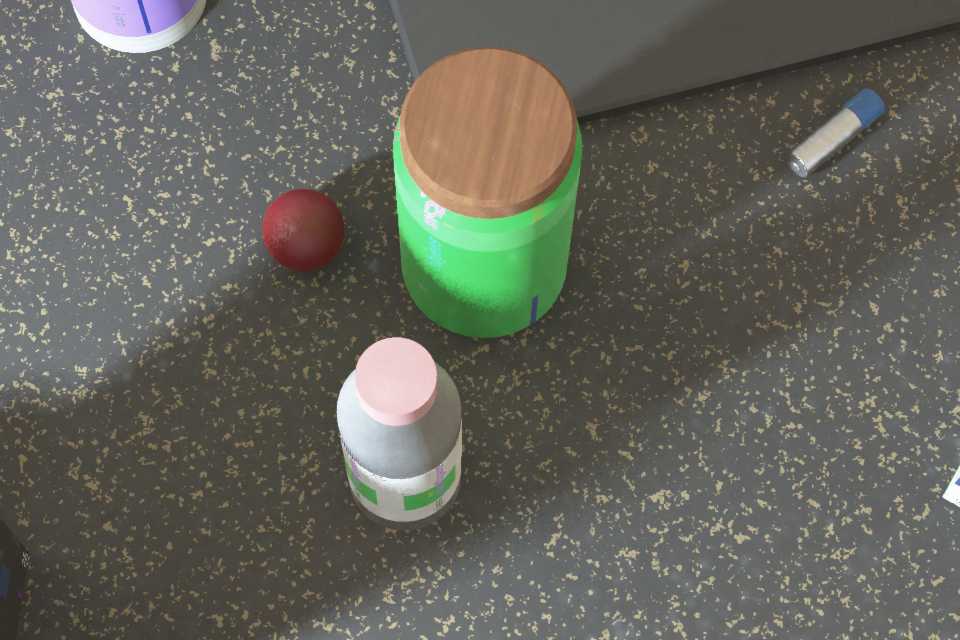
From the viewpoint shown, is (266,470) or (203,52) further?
(203,52)

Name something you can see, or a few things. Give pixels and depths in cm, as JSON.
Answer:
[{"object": "ball", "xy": [303, 229], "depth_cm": 84.9}, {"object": "battery", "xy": [835, 132], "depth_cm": 89.0}]

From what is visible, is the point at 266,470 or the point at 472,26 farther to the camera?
the point at 472,26

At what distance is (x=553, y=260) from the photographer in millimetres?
813

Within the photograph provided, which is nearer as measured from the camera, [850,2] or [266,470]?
[266,470]

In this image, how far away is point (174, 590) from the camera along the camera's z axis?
2.716ft

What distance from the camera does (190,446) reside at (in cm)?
85.0

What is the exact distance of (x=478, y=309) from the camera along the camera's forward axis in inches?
32.71

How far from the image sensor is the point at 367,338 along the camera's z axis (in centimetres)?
86.8

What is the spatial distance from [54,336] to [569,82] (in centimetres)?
25.7

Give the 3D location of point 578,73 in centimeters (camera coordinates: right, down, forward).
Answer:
(4.5, -11.2, 90.2)

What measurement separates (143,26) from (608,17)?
0.212 metres

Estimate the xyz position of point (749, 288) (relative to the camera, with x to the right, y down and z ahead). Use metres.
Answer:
(0.120, -0.014, 0.879)

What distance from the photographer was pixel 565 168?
746 mm

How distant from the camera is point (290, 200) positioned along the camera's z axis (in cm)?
85.4

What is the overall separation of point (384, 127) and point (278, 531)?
19.4cm

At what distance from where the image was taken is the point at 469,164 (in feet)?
2.437
